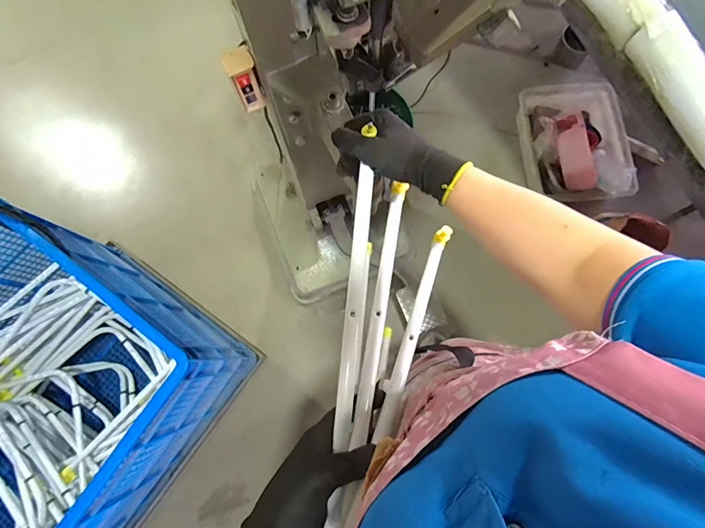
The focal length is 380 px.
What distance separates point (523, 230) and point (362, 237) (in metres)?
0.157

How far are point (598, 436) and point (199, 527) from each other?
1.572 m

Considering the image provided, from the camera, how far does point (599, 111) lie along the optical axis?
5.345 feet

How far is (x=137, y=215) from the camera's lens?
1.598m

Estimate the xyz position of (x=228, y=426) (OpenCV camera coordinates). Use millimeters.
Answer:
(-429, 561, 1321)

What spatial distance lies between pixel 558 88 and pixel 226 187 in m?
1.440

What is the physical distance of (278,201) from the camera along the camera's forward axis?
1.398 meters

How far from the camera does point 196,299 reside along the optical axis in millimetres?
1434

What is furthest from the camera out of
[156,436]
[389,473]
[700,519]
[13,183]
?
[13,183]

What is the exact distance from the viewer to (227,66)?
637mm

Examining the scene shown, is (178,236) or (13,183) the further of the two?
(13,183)

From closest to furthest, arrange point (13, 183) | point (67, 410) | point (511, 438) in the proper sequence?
point (511, 438)
point (67, 410)
point (13, 183)

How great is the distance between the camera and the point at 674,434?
17.1cm

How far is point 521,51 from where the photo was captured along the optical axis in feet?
5.848

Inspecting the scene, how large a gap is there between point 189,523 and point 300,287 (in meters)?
0.902

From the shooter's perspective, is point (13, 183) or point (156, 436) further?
point (13, 183)

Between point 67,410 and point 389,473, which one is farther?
point 67,410

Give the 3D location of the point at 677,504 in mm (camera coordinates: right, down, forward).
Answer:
(130, 96, 152)

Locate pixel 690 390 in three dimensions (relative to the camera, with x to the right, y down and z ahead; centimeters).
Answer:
(16.0, 6.0, 18.0)

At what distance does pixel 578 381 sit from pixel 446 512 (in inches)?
3.90

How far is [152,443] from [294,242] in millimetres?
736

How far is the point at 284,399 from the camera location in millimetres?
1418

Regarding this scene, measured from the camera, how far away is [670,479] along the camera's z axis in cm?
16.0
